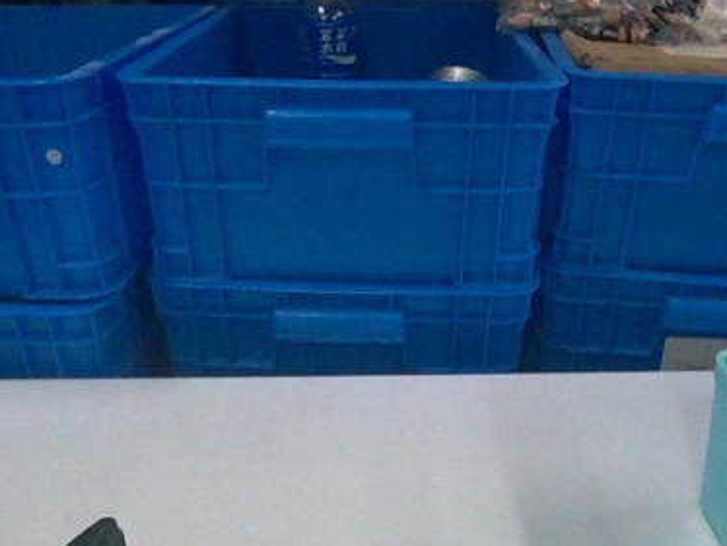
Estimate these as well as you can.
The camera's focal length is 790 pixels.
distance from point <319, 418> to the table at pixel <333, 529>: 0.109 m.
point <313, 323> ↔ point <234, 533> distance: 0.209 m.
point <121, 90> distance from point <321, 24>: 0.322 m.
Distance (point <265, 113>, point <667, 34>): 0.427 m.
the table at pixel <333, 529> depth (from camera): 0.444 m.
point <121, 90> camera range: 0.581 m.
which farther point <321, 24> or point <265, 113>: Point <321, 24>.
